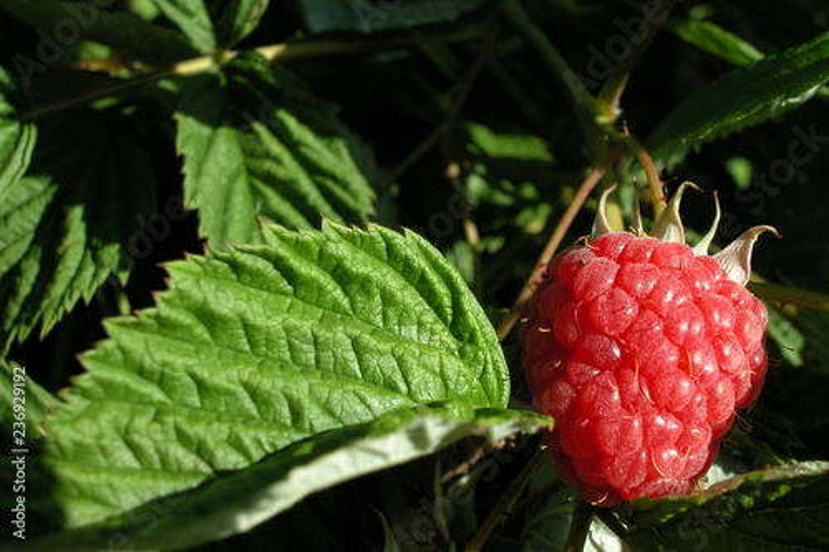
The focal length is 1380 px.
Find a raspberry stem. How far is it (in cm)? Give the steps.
Pixel: (556, 239)
Edge pixels: (498, 338), (610, 150)
Size in the image = sqrt((610 - 498)**2 + (338 - 150)**2) = 219 px
Real size ~ 2.2 cm
Depth = focal length * real size / size in the image = 1380 * 2.2 / 219 = 13.9 cm
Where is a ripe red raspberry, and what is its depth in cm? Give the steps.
Pixel: (644, 355)
Edge pixels: (604, 504), (683, 186)
Size in the image = sqrt((683 - 604)**2 + (504 - 186)**2) = 328 px
Real size ~ 2.7 cm
Depth = focal length * real size / size in the image = 1380 * 2.7 / 328 = 11.4 cm
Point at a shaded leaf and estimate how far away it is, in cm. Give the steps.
Pixel: (295, 478)
Edge pixels: (32, 547), (544, 418)
Size in the image = sqrt((544 - 32)**2 + (547 - 418)**2) = 528 px
Real size ~ 3.8 cm
Depth = focal length * real size / size in the image = 1380 * 3.8 / 528 = 9.9 cm
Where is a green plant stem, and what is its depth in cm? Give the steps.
Pixel: (229, 55)
Edge pixels: (27, 111), (484, 29)
Size in the image = sqrt((484 - 27)**2 + (111 - 29)**2) = 464 px
Real size ~ 5.3 cm
Depth = focal length * real size / size in the image = 1380 * 5.3 / 464 = 15.8 cm
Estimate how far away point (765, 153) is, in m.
0.18
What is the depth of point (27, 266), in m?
0.14
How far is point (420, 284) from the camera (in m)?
0.12
